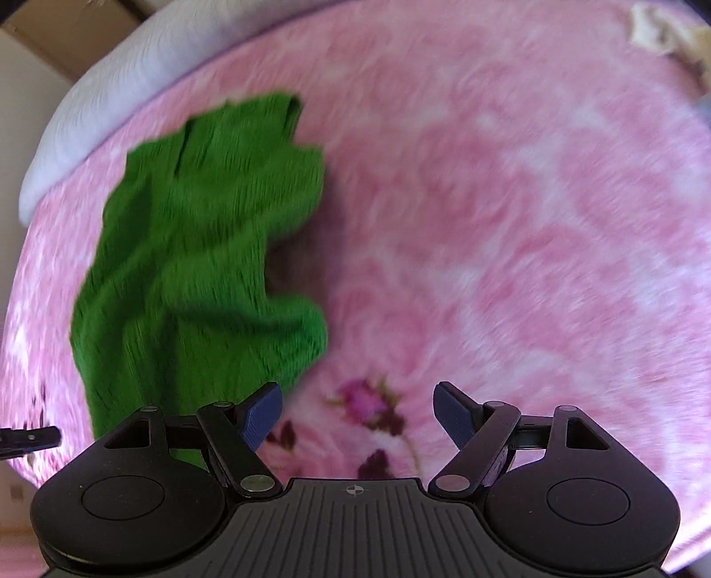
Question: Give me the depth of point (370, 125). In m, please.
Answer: 0.283 m

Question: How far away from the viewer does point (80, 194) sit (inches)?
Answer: 22.2 in

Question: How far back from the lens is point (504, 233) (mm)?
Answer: 209 mm

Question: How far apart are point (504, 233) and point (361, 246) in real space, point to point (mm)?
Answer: 104 mm

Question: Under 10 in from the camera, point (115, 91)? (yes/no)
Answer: no

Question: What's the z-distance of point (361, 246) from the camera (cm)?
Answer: 24.5 cm

